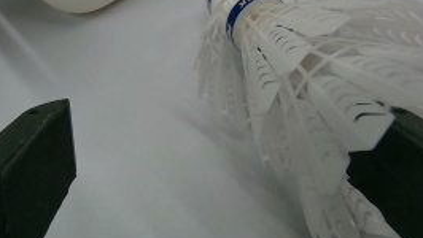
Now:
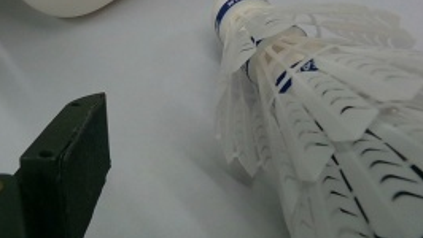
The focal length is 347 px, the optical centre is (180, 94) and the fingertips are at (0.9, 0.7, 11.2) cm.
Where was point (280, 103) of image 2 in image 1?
[251, 59]
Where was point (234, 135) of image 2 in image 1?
[224, 97]
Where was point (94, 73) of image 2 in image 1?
[105, 60]
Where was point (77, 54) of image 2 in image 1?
[91, 45]
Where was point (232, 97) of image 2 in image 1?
[223, 66]
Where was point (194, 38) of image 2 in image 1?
[193, 21]
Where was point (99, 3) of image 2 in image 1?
out of view
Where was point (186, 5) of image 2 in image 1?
out of view
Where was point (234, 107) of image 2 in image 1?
[224, 74]
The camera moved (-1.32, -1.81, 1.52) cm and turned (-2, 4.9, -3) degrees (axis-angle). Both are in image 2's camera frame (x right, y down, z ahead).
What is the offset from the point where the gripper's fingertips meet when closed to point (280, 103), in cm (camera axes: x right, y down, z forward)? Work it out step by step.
In image 1: (251, 59)
Lens distortion: small
With the camera's turn undone = (251, 59) rotated by (2, -4.9, 3) degrees = (223, 50)
Disparity in x = 223 − 280 = -57 px
Pixels from centre = 223 − 180 = 43 px
Depth = (focal length × move right − pixels from centre × move ahead) / disparity = (347 × (-1.32) − 43 × 1.52) / (-57) = (-458.04 − 65.36) / (-57) = -523.4 / (-57) = 9.2 cm
Right of the camera = (x − centre x) × depth / focal length = (280 − 180) × 9.2 / 347 = 2.7 cm
Down from the camera = (y − centre y) × depth / focal length = (103 − 94) × 9.2 / 347 = 0.2 cm
Offset = (right, down, depth) − fingertips = (2.7, 0.2, 9.2) − (0.9, 0.7, 11.2) = (1.8, -0.5, -2.0) cm
Between the fingers? maybe
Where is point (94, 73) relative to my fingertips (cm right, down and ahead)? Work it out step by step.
In image 1: (105, 60)
Lens distortion: small
With the camera's turn undone = (105, 60) rotated by (2, -4.9, 3) degrees = (75, 42)
Disparity in y = 42 − 73 = -31 px
Pixels from centre = 42 − 94 = -52 px
Depth = (focal length × move down − pixels from centre × move ahead) / disparity = (347 × (-1.81) − (-52) × 1.52) / (-31) = (-628.07 − (-79.04)) / (-31) = -549.03 / (-31) = 17.7 cm
Right of the camera = (x − centre x) × depth / focal length = (94 − 180) × 17.7 / 347 = -4.4 cm
Down from the camera = (y − centre y) × depth / focal length = (73 − 94) × 17.7 / 347 = -1.1 cm
Offset = (right, down, depth) − fingertips = (-4.4, -1.1, 17.7) − (0.9, 0.7, 11.2) = (-5.3, -1.8, 6.5) cm
Between the fingers? no
